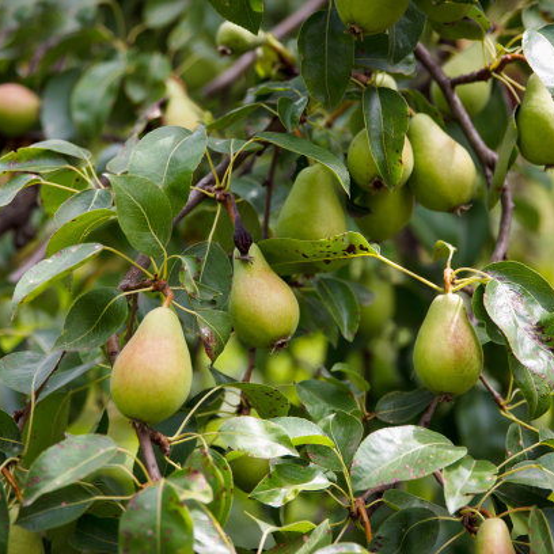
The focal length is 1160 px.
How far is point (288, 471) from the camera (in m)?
0.78
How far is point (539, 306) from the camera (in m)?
0.79
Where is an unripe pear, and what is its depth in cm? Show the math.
Location: (154, 370)
Edges: (141, 420), (167, 308)
Span in the image = sqrt((167 - 141)**2 + (420 - 308)**2) = 115 px
Physical span ~ 7.2 cm
Distance from the camera = focal length * physical span / span in the image = 1160 * 7.2 / 115 = 72.6 cm
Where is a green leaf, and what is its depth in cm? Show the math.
Location: (401, 456)
Edges: (352, 467), (465, 448)
Span in the image = sqrt((465 - 352)**2 + (467 - 448)**2) = 115 px
Physical span ~ 7.5 cm
Distance from the camera = focal length * physical span / span in the image = 1160 * 7.5 / 115 = 75.7 cm
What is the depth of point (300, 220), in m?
0.85
